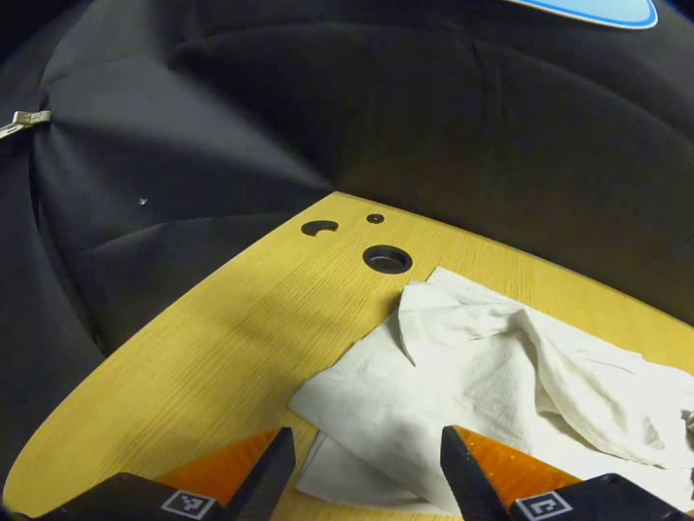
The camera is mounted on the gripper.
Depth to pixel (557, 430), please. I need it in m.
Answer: Roughly 0.148 meters from the viewpoint.
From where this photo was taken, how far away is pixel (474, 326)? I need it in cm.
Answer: Maybe 21.1 centimeters.
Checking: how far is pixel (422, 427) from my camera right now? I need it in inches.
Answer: The depth is 6.3 inches.
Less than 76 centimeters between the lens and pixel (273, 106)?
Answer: yes
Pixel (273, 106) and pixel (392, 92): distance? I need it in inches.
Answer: It's about 6.4 inches.
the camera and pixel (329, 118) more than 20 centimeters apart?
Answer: yes
